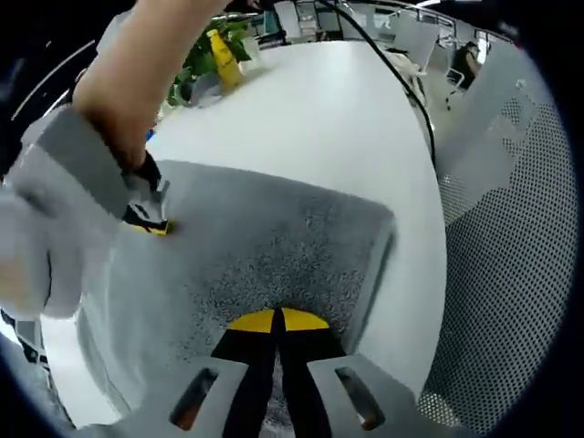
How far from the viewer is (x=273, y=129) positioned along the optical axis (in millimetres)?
250

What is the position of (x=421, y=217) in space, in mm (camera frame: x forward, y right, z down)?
(133, 114, -4)

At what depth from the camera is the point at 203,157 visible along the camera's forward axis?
0.839ft

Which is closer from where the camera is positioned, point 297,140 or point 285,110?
point 297,140

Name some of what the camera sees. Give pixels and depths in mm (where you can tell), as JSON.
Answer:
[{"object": "yellow bottle", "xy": [222, 57]}, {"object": "green plant", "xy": [193, 74], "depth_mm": 387}, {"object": "round white table", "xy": [338, 118], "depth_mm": 235}, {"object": "grey towel", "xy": [273, 246], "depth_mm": 137}, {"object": "black cable", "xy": [405, 85]}]

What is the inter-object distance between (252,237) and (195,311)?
0.074 m

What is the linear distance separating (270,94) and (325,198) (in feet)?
1.051

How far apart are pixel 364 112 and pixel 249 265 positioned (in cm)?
25.8

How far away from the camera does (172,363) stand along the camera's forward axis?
105 millimetres

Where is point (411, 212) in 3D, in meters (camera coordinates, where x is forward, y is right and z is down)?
(0.138, 0.107, -0.008)

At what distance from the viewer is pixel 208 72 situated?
0.356 m

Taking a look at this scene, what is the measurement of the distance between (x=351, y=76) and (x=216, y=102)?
1.126 ft

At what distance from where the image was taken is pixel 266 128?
0.255 meters

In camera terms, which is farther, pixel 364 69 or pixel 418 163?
pixel 364 69

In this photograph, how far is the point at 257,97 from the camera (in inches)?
13.72

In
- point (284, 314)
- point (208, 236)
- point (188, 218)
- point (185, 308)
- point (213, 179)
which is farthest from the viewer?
point (213, 179)

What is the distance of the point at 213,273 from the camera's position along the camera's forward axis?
0.139m

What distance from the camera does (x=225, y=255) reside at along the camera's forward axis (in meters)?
0.144
